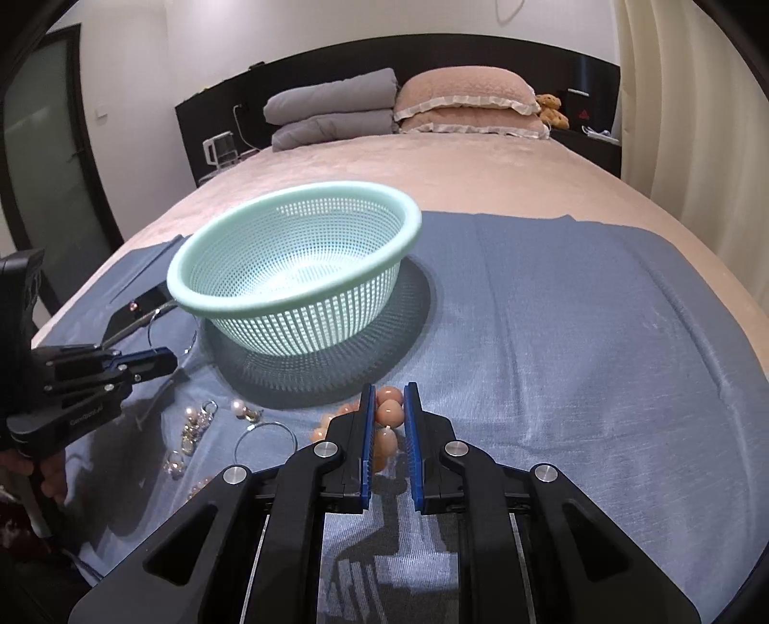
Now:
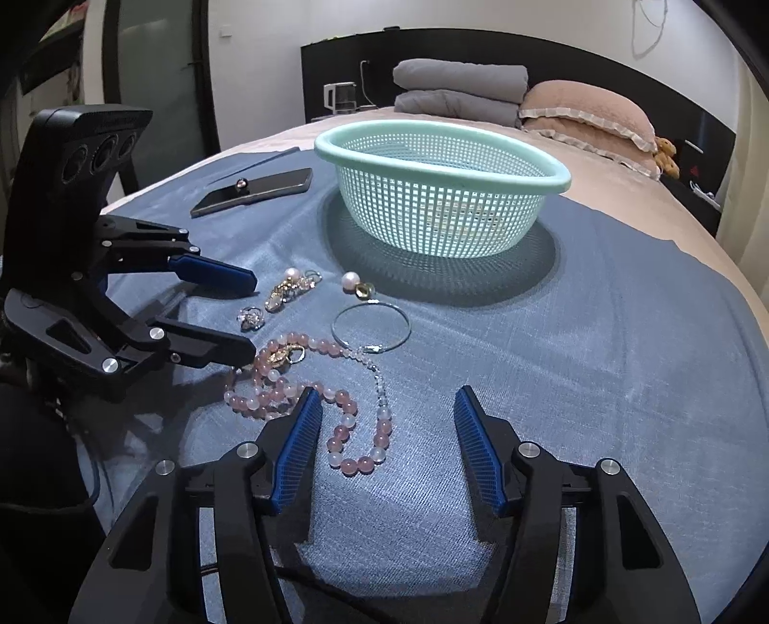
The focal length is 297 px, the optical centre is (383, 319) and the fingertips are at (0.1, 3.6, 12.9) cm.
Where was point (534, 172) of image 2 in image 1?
[388, 216]
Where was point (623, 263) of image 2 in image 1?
[511, 272]
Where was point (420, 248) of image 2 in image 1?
[292, 352]
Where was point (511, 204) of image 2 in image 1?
[361, 291]
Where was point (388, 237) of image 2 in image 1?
[261, 351]
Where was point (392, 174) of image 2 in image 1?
[242, 315]
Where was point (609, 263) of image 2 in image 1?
[494, 281]
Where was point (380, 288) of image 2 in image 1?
[266, 404]
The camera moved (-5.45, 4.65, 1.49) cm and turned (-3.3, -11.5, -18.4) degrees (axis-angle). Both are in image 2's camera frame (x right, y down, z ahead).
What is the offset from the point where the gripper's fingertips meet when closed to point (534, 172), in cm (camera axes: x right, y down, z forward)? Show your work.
In image 1: (388, 216)
Lens distortion: too large to triangulate
Depth ≈ 22.5 cm
Right of the camera ≈ 14.1 cm
Down from the camera ≈ -13.7 cm
From the fingertips = (right, down, depth) − fingertips = (14.1, -13.7, 22.5) − (0.1, 3.6, 12.9) = (14.0, -17.3, 9.6) cm
Between the fingers? no
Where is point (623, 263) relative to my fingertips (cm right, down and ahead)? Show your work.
In image 1: (511, 272)
Lens distortion: too large to triangulate
Depth ≈ 21.5 cm
Right of the camera ≈ 23.5 cm
Down from the camera ≈ -5.5 cm
From the fingertips = (right, down, depth) − fingertips = (23.5, -5.5, 21.5) − (0.1, 3.6, 12.9) = (23.4, -9.1, 8.6) cm
Between the fingers? no
